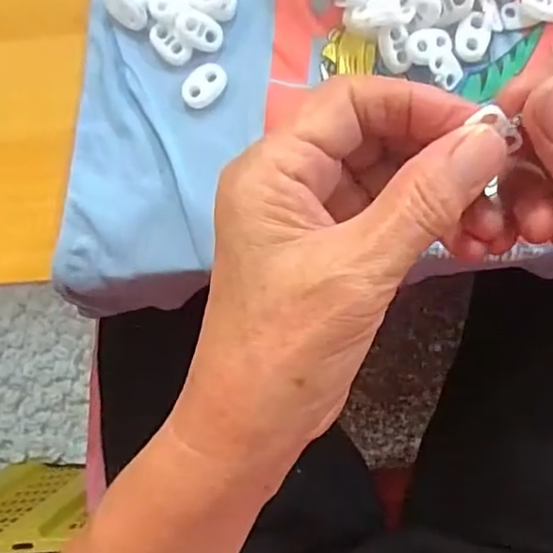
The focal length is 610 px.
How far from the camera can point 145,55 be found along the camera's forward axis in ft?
0.98

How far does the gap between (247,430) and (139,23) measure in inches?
8.18

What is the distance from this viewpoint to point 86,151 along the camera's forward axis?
0.974 ft

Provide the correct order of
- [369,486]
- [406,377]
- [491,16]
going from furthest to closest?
[406,377], [369,486], [491,16]

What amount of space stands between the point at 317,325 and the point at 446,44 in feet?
0.56

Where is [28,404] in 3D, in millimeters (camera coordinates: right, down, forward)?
(-315, 164, 809)

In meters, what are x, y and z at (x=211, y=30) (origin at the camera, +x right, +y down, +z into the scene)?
(-0.030, -0.115, 0.289)

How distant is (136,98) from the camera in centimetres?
29.6

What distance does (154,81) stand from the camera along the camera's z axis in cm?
29.7

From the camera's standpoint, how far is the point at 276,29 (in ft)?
0.96

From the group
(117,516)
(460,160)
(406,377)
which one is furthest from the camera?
(406,377)

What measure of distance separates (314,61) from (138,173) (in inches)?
3.86

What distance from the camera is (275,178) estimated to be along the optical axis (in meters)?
0.18

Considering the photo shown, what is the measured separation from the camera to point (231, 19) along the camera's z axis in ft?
0.96

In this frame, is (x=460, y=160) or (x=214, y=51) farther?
(x=214, y=51)

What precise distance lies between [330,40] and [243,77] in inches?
1.75

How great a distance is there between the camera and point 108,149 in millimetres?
296

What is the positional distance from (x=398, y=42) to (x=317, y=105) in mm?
113

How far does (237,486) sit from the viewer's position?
0.20 m

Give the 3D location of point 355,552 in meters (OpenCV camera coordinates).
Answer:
(0.051, 0.176, 0.388)

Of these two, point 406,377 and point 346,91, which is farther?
point 406,377

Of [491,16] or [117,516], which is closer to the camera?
[117,516]

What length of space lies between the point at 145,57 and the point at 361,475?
33.5 centimetres
